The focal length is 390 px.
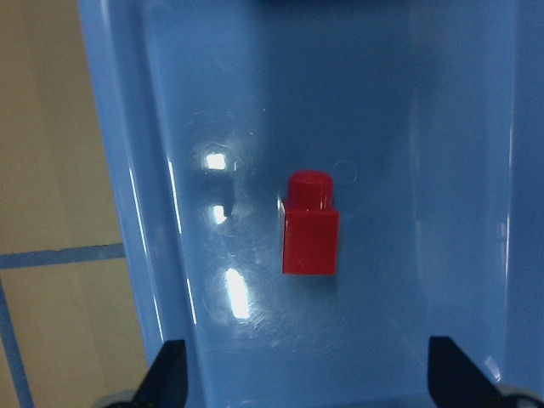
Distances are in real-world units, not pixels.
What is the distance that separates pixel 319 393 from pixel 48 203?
0.218 meters

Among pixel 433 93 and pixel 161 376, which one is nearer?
pixel 161 376

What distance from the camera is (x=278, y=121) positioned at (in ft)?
0.766

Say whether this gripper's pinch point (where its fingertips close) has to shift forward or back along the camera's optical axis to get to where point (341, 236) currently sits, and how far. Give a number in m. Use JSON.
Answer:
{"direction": "forward", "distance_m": 0.092}

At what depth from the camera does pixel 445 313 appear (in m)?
0.269

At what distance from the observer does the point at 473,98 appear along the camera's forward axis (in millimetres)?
237

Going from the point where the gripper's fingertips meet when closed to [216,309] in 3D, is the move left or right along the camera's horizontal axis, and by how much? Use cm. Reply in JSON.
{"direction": "left", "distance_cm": 5.0}

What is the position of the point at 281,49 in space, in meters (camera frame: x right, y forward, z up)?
(0.004, 0.225, 0.089)

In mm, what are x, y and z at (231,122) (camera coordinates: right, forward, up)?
(-25, 232, 49)

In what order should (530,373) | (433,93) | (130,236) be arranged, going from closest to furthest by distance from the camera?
1. (130,236)
2. (433,93)
3. (530,373)

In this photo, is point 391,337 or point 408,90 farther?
point 391,337

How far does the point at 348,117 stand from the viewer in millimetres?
235

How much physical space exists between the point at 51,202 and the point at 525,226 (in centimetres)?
29.6

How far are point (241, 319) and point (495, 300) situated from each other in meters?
0.173

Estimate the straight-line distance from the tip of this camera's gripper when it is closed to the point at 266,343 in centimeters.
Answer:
11.3

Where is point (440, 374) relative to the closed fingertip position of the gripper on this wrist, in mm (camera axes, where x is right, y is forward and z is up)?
(44, -26, 0)

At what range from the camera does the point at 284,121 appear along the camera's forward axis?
0.234 meters

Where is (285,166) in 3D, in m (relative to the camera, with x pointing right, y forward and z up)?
(0.007, 0.240, 0.024)

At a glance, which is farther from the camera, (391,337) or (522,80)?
(391,337)

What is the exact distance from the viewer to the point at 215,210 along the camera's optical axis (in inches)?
9.58

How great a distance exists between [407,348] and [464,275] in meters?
0.063

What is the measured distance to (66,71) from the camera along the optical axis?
0.222 meters

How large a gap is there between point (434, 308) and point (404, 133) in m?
0.121

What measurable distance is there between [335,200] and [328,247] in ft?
0.129

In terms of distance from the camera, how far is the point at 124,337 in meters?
0.261

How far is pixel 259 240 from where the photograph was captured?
250 mm

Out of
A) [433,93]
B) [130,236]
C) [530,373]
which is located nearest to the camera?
[130,236]
